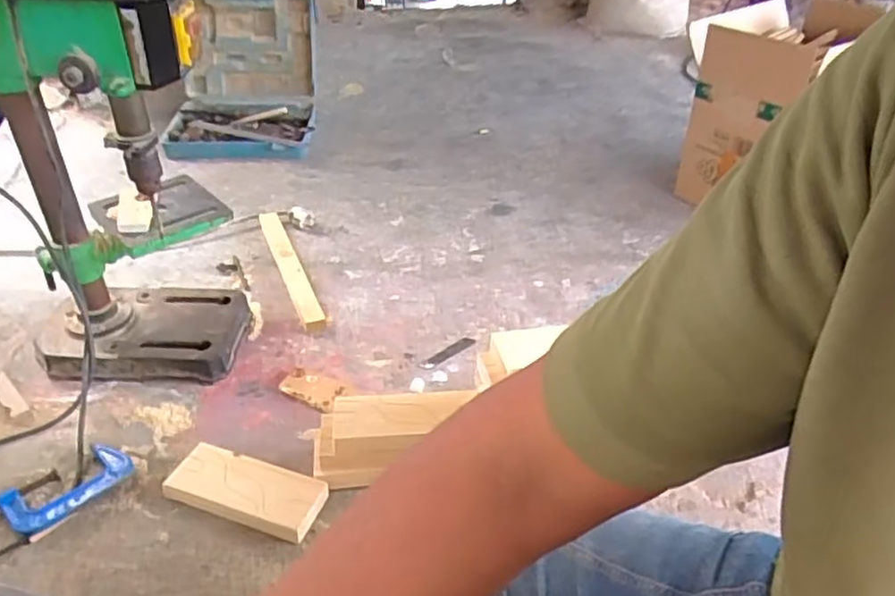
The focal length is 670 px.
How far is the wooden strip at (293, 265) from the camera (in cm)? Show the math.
Opposite edges: (265, 213), (318, 328)
Physical span ≈ 22.1 cm
Span in the image = sqrt((318 - 265)^2 + (328 - 213)^2) = 127 px
Depth = focal length * physical span / span in the image = 670 * 22.1 / 127 = 116.6 cm
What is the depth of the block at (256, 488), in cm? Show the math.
Opposite edges: (176, 466), (317, 518)
Physical span ≈ 17.6 cm
Span in the image = sqrt((317 - 176)^2 + (518 - 466)^2) = 150 px
Depth = focal length * physical span / span in the image = 670 * 17.6 / 150 = 78.6 cm
